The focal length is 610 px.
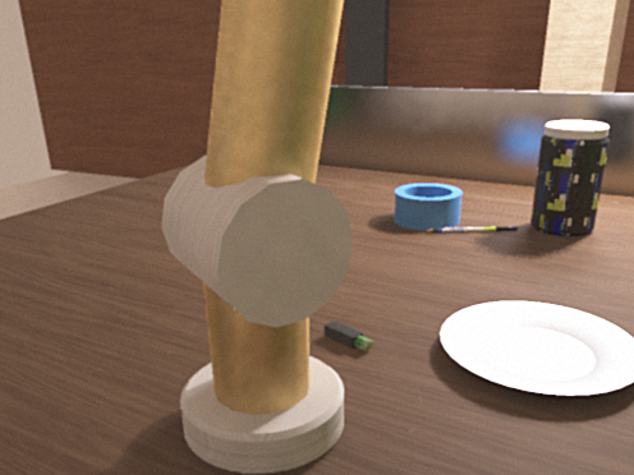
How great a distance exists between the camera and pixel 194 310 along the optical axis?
68.0 centimetres

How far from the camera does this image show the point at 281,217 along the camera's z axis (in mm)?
372

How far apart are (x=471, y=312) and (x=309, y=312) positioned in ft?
0.94

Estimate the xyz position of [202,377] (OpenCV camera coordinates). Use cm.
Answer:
(-9.3, 11.3, 47.9)

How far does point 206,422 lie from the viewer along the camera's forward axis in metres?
0.42

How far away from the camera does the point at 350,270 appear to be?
0.79 m

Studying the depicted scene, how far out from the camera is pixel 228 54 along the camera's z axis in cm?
37.5

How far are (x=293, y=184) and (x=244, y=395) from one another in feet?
0.52

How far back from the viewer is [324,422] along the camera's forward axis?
42.6cm

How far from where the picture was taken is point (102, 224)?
3.300 feet

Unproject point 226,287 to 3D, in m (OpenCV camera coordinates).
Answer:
(-0.055, 0.031, 0.365)

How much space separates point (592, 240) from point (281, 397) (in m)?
0.62

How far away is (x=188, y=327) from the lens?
0.64 m

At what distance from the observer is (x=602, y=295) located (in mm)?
701

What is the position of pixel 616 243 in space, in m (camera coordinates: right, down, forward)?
(0.420, 0.010, 0.868)
